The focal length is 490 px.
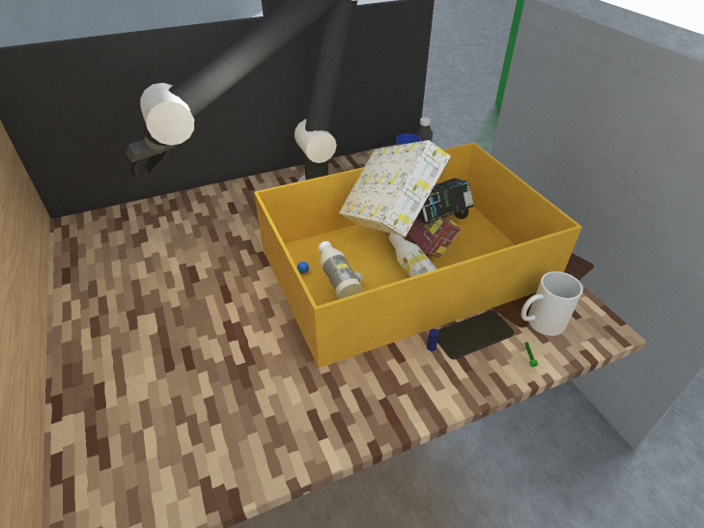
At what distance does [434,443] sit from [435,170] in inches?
40.18

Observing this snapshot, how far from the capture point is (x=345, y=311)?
2.905 ft

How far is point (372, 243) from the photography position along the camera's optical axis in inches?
49.07

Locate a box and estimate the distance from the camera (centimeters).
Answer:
[395, 186], 96.1 centimeters

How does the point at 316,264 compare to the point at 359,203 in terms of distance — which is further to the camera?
the point at 316,264

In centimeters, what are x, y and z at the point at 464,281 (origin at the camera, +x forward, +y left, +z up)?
(97.8, -22.5, -3.5)

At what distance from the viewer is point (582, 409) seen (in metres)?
1.698

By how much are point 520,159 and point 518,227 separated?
609 mm

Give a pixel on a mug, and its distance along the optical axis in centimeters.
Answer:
(551,307), 97.8 centimeters

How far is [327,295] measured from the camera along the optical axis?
1.107m

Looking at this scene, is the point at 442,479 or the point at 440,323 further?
the point at 442,479

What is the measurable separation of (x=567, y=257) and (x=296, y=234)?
0.641 meters

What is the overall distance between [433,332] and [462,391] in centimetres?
12.4

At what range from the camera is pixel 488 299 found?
105.8cm

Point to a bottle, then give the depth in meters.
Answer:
(338, 271), 1.010 meters

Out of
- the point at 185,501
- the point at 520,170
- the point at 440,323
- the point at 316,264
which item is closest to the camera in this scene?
the point at 185,501

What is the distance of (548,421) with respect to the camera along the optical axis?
5.458 feet

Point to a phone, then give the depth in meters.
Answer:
[473, 334], 1.019 meters

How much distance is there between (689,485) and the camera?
1504 millimetres

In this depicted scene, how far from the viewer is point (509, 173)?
3.908ft

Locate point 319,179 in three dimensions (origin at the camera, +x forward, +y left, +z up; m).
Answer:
(1.164, 0.078, 0.203)
